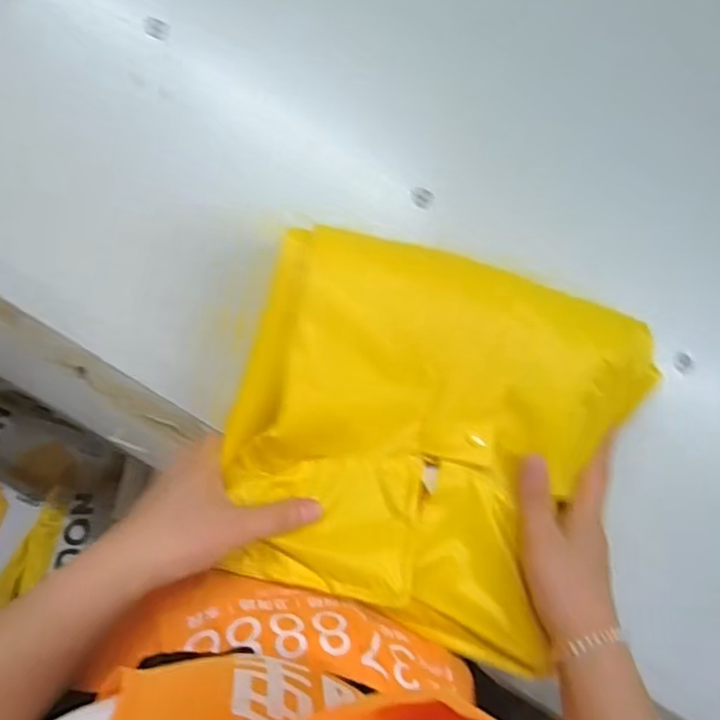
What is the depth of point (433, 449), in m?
0.366
